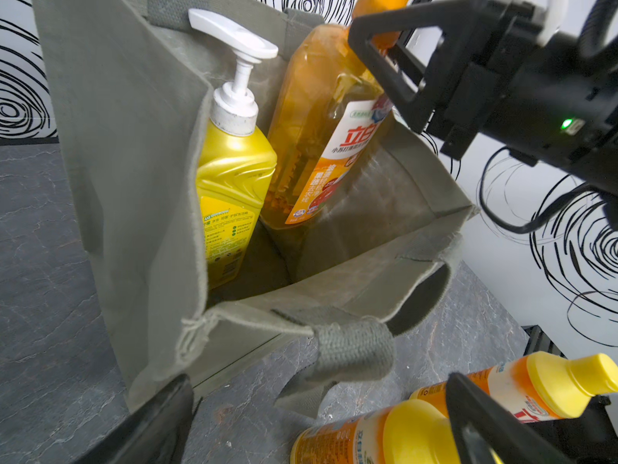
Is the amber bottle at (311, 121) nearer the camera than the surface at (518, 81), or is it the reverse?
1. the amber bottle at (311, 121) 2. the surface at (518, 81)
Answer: 2
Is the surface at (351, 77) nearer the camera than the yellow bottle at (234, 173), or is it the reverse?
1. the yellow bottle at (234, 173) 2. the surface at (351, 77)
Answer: 2
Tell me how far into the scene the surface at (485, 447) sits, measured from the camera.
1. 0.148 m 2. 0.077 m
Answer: 2
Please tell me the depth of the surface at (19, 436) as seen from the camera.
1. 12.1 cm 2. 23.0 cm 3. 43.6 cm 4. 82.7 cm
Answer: 2
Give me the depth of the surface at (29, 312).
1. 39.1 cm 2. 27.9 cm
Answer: 2
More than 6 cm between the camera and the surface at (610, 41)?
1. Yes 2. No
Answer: 1
